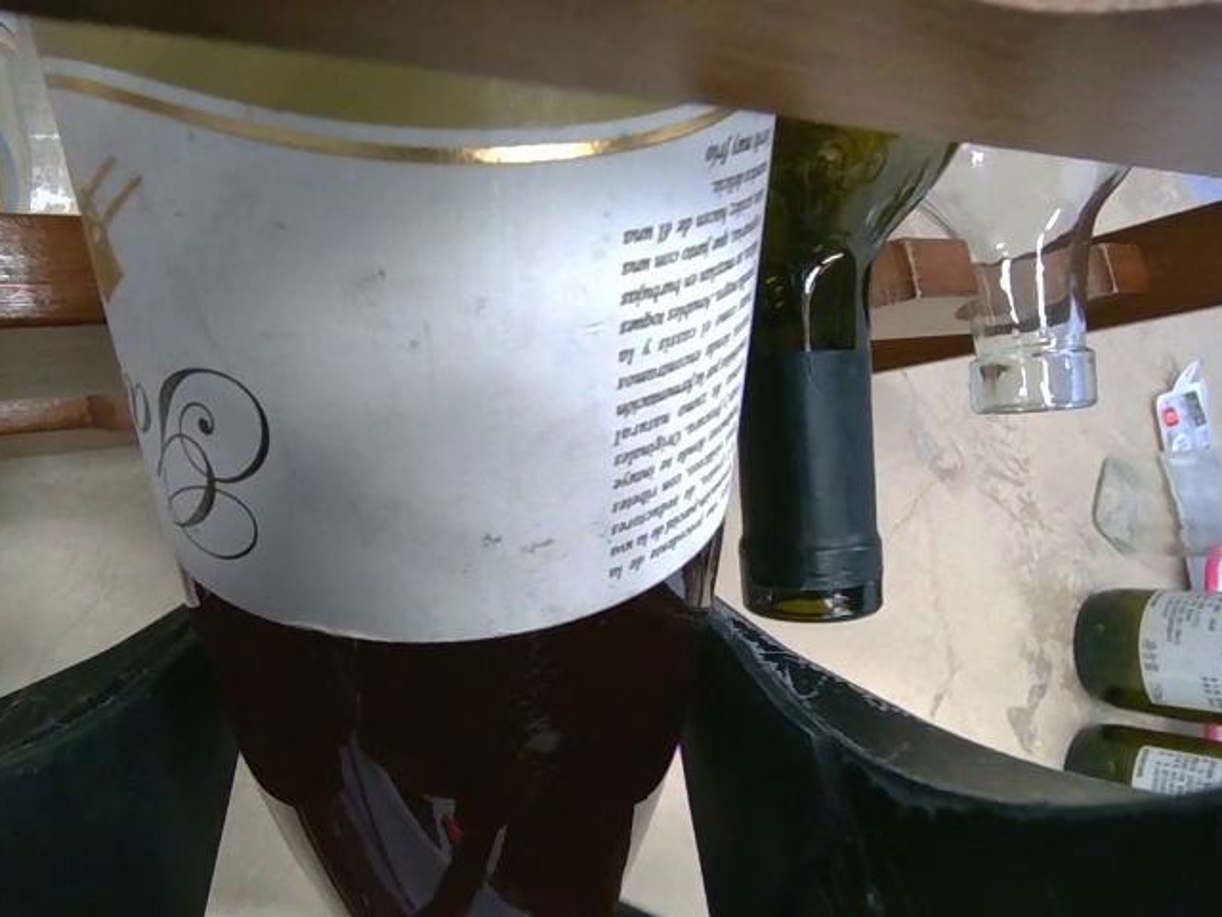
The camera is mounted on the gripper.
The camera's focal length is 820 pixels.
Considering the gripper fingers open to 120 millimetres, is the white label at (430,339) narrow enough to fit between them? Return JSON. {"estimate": true}
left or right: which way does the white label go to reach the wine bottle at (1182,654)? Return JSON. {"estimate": "right"}
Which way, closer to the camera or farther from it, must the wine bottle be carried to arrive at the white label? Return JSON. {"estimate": "closer"}
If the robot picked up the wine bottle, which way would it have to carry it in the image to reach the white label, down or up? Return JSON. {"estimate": "up"}
